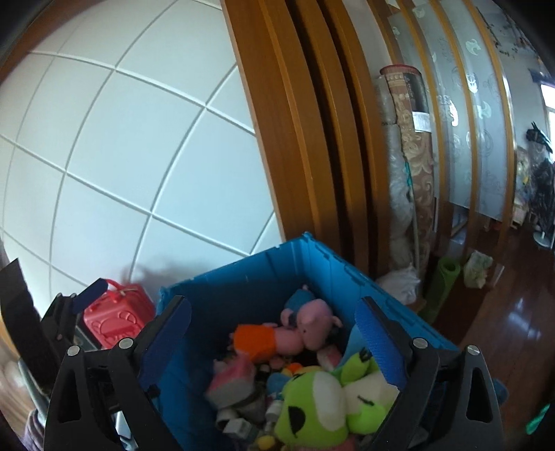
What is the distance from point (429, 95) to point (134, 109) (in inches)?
51.03

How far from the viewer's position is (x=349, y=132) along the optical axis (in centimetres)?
64.9

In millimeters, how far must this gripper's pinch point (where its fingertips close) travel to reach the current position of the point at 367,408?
210

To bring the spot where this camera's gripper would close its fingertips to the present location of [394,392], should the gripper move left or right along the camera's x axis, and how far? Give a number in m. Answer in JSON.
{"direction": "right", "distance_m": 0.151}

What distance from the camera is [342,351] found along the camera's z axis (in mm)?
432

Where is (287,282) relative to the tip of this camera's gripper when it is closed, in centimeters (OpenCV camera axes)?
(3.8, 8.8, 44.4)

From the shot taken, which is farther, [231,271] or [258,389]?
[231,271]

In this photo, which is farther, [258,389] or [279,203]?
[279,203]

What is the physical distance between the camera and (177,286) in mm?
484

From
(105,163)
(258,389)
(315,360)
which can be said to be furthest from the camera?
(105,163)

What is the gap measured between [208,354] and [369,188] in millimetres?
816

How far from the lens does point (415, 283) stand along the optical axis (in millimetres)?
773

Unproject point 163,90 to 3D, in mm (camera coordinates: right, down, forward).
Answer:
(-376, -501, 532)

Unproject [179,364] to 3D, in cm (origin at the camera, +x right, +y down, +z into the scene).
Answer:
(-18.0, 24.5, 33.0)

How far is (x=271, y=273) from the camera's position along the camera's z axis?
0.552 meters

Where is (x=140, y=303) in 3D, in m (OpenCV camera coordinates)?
(-0.463, 0.234, 0.616)

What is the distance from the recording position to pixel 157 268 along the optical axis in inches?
29.11

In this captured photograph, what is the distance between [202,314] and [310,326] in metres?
0.283

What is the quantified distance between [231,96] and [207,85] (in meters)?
0.099

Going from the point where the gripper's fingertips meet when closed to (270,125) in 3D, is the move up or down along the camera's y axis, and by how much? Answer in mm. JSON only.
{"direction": "up", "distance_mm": 382}

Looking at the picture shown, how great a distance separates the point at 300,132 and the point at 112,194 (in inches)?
26.84

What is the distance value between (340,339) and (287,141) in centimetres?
58.8

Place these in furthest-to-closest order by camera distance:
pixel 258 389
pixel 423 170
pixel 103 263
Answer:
pixel 423 170 → pixel 103 263 → pixel 258 389

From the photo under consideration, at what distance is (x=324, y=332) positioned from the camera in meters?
0.428

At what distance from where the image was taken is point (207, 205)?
73.2cm

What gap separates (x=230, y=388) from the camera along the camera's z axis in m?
0.329
